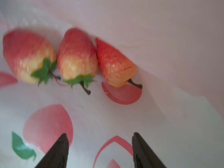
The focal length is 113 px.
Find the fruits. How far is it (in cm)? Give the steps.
Position in the image: (75, 58)
Edges: (69, 84), (87, 34)
Size in the image = √((87 − 69)² + (84 − 34)²) = 53 px
Actual size ≈ 7.8 cm
Distance from the camera = focal length × actual size / size in the image = 113 × 7.8 / 53 = 16.6 cm
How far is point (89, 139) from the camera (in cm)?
15.6
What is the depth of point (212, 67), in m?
0.182
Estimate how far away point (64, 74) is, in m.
0.163
